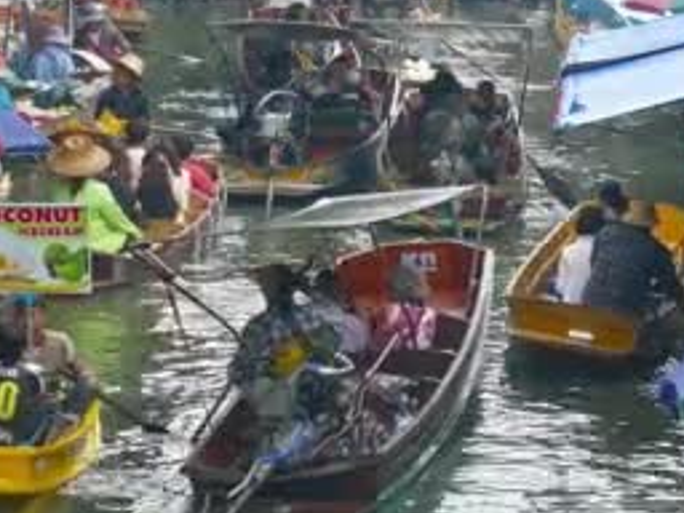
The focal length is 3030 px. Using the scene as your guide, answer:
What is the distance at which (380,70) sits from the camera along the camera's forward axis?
31330 mm

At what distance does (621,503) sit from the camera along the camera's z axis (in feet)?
63.2

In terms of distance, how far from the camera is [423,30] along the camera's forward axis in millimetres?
35787

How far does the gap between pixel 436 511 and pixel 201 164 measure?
375 inches

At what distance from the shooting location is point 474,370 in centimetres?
2121

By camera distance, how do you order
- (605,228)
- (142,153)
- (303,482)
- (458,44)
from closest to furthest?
(303,482) < (605,228) < (142,153) < (458,44)

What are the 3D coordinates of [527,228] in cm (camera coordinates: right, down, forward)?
(177, -27, 2900)

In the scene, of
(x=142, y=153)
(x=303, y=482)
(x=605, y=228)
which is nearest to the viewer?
(x=303, y=482)

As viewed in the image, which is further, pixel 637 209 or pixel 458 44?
pixel 458 44

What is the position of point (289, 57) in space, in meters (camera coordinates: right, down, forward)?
(-0.55, -2.09, 31.81)

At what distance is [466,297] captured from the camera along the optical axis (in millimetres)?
22862

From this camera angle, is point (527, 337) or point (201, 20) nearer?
point (527, 337)

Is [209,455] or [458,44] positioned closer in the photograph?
[209,455]

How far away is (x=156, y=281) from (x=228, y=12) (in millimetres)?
21634

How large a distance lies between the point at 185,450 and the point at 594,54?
4.92m

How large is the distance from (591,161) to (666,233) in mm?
9194

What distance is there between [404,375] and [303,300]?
7.41 feet

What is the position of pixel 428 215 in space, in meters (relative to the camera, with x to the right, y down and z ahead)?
(0.78, -0.37, 27.24)

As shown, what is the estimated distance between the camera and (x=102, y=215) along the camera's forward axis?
77.4 ft

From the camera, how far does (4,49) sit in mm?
32409

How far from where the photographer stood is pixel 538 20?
47990mm

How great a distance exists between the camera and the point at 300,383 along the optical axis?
58.6ft

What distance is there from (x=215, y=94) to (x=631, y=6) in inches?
490
